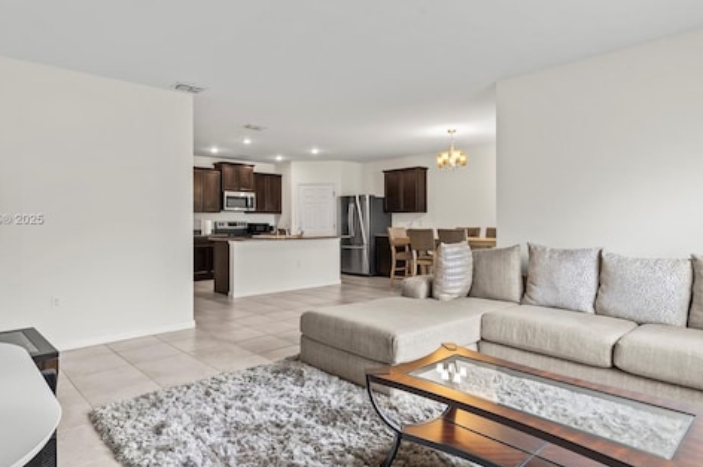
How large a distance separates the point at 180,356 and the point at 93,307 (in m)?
1.03

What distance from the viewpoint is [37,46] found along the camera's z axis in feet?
10.4

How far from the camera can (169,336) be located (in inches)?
166

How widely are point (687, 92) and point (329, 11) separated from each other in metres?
2.63

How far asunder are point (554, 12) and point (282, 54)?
195cm

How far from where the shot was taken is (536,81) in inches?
160

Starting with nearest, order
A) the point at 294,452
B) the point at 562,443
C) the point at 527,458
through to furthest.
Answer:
the point at 562,443 → the point at 527,458 → the point at 294,452

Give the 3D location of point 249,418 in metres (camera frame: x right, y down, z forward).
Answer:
(-0.58, 1.03, 2.48)

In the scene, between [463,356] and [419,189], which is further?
[419,189]

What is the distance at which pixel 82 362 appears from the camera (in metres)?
3.45

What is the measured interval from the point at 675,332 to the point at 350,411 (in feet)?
6.65

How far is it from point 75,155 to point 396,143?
506 cm

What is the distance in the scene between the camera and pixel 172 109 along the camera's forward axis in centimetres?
437

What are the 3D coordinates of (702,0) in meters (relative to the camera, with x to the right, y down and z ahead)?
(2.13, -1.42, 2.78)

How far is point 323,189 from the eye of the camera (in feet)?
32.2

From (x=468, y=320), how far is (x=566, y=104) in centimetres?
210

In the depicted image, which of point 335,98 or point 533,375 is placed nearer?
point 533,375

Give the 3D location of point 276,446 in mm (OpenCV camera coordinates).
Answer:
(-374, 1044, 2193)

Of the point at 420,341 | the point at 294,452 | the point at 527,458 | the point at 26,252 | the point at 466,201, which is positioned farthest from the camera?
the point at 466,201

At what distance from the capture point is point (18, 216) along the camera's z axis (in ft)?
11.3

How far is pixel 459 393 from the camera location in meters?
1.90

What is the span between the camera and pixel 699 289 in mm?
2998

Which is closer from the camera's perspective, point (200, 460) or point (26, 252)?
point (200, 460)
